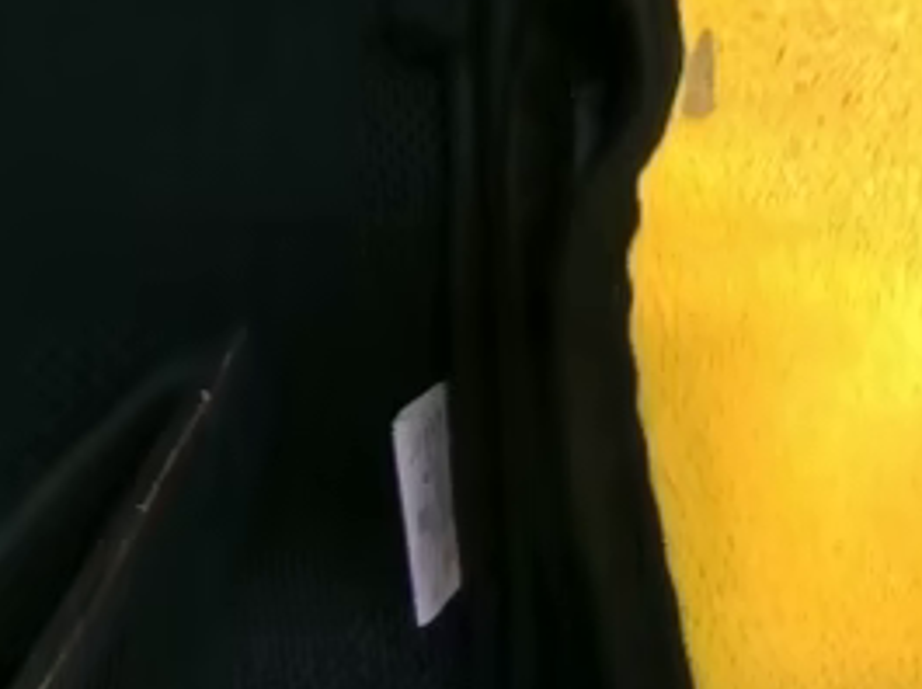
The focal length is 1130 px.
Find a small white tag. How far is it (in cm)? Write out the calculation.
Position in the image: (422, 426)
Endpoints: (419, 399), (436, 614)
Size in pixels = √((436 − 419)² + (614 − 399)²) = 216 px
Actual size ≈ 2.5 cm
Depth = focal length × actual size ÷ size in pixels = 1130 × 2.5 ÷ 216 = 13.1 cm
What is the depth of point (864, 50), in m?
0.129
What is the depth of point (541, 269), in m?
0.119
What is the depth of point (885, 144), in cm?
13.1
